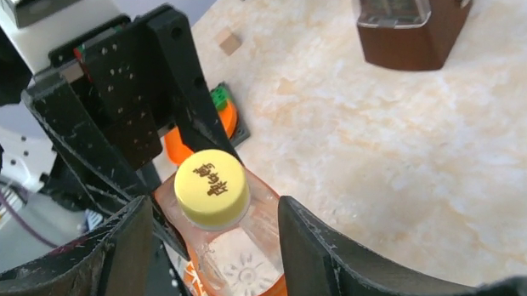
the brown metronome left/right from fingers (centimetres; count left as positive) = -18.9
fingertip plane to the brown metronome (centimetres) = 25.9
